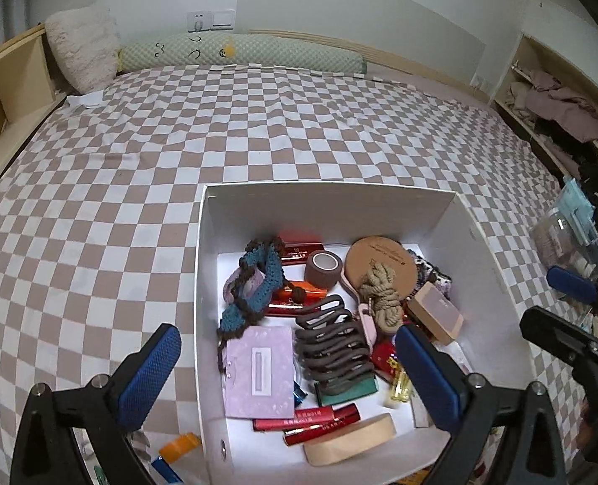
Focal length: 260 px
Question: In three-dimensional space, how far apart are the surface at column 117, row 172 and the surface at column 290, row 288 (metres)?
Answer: 0.353m.

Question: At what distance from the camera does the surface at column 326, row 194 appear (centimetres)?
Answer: 26.0cm.

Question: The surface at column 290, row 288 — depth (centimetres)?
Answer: 28.8cm.

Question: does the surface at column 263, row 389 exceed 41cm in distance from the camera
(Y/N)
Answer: N.

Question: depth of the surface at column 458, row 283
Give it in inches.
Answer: 11.6in.

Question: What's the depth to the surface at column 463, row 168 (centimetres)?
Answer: 55.3cm.

